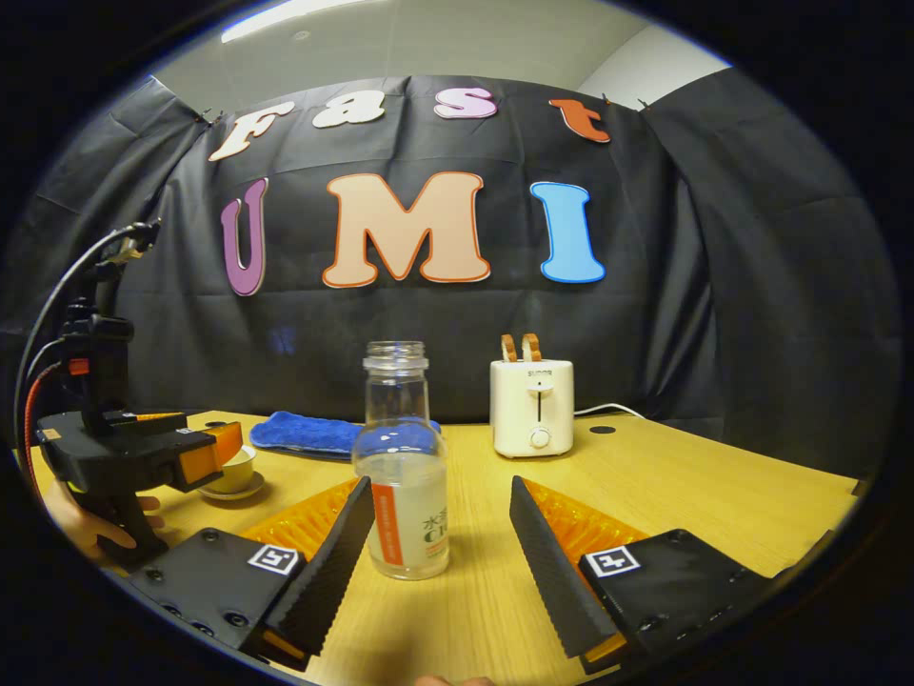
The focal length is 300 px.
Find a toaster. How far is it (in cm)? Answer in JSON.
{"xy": [532, 405], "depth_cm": 43.8}
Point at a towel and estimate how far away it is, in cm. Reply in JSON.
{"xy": [303, 433], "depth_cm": 46.1}
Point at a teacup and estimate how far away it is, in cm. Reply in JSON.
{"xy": [233, 470], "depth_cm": 25.4}
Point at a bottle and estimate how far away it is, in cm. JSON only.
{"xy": [403, 476], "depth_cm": 16.4}
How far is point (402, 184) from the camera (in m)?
0.627
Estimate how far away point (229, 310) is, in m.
0.648
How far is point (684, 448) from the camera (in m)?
0.382
